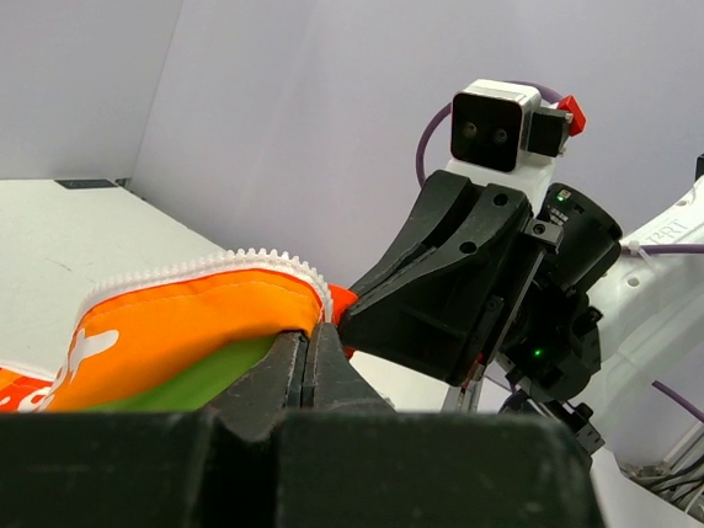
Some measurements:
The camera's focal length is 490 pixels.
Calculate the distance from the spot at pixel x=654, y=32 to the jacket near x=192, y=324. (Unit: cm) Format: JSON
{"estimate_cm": 72.8}

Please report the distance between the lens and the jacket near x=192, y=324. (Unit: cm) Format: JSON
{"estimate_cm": 14.4}

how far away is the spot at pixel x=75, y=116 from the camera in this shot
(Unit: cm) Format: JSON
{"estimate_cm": 74.7}

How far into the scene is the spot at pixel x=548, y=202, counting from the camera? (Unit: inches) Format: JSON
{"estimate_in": 12.4}

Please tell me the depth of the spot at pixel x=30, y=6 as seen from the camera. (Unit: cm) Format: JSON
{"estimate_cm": 60.4}

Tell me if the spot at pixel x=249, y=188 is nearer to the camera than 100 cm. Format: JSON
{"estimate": true}

